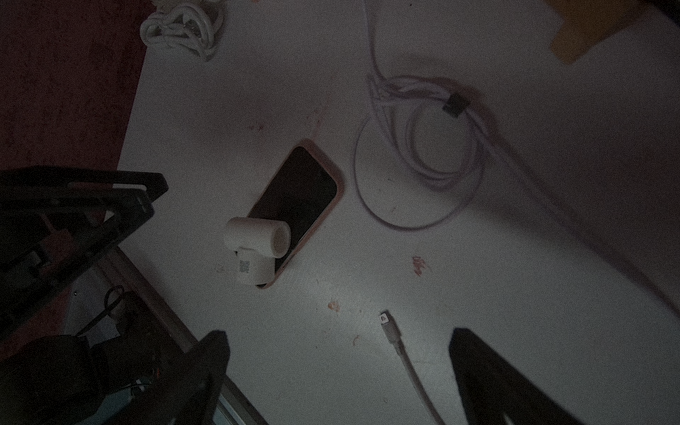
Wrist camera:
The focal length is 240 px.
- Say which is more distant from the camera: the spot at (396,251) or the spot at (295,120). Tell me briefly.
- The farther one is the spot at (295,120).
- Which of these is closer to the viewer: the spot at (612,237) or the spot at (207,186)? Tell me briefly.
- Pretty sure it's the spot at (612,237).
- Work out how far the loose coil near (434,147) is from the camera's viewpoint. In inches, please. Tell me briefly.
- 7.9 inches, roughly.
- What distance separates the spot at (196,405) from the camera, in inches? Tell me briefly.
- The camera is 3.2 inches from the spot at (196,405).
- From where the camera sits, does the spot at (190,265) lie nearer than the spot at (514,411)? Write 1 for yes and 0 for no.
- 0
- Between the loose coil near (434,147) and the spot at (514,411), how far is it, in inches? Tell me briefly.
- They're about 6.8 inches apart.
